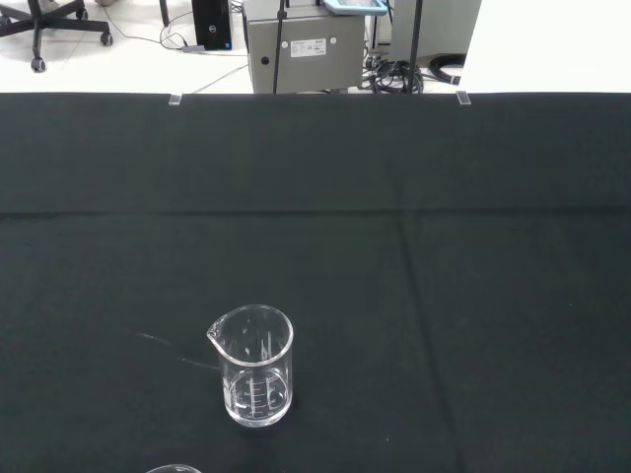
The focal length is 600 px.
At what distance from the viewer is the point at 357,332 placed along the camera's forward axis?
0.65m

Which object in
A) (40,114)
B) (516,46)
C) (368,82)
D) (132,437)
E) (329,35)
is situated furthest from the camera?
(368,82)

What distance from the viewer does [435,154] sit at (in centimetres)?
91.7

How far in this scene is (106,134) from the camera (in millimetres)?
942

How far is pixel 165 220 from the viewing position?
2.578ft

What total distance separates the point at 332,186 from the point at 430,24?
1697mm

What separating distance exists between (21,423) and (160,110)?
1.915 feet

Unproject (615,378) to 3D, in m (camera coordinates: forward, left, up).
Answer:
(0.609, -0.298, -0.142)

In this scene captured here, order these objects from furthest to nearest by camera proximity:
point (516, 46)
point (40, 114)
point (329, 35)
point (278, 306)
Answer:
point (329, 35) > point (516, 46) > point (40, 114) > point (278, 306)

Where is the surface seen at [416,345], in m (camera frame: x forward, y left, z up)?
(0.635, -0.103, -0.114)

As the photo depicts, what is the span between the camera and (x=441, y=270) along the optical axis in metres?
0.72

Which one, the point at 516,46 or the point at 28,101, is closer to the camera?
the point at 28,101

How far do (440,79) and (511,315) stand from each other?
2.05 meters

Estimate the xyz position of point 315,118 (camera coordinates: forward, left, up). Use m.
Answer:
(0.993, 0.004, 0.196)

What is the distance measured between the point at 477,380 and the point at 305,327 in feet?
0.61

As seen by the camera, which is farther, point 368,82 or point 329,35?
point 368,82

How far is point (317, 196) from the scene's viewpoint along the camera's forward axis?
0.83m

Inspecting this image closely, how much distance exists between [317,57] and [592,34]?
2.873 ft

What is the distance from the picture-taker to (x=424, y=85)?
2511mm

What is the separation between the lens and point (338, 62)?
202.9 centimetres

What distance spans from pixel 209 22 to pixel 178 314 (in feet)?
7.28

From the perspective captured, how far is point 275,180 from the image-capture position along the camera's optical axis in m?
0.86

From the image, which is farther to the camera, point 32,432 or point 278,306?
point 278,306
